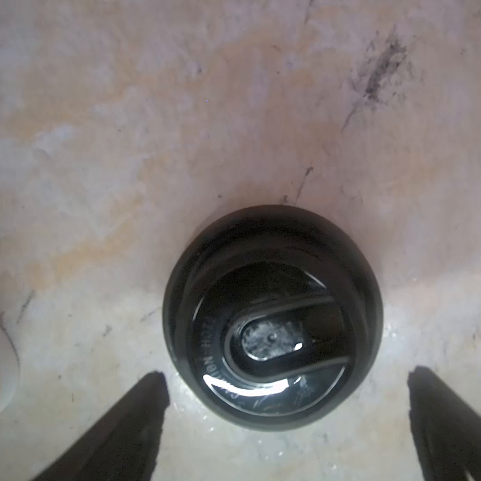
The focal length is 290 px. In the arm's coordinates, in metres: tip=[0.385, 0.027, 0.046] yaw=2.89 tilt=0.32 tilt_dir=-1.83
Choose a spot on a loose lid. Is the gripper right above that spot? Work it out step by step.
Loose lid: at (273, 317)
Where the gripper would land: (286, 372)
Error right in the picture ≈ -0.005 m
Error up in the picture ≈ 0.019 m
Picture right, in the arm's axes = (cos(yaw), sin(yaw)) = (cos(2.89), sin(2.89)) = (-0.969, 0.249)
Picture up, in the arm's axes = (-sin(yaw), cos(yaw)) = (-0.249, -0.969)
Move = error right × picture right + error up × picture up = -0.005 × (-0.969, 0.249) + 0.019 × (-0.249, -0.969) = (0.000, -0.020) m
Target = tip + move = (0.385, 0.027) + (0.000, -0.020) = (0.385, 0.007) m
Distance to move = √(0.000² + (-0.020)²) = 0.02000 m
Lined up (within 0.02 m)? 0.02000 ≥ 0.02, so no
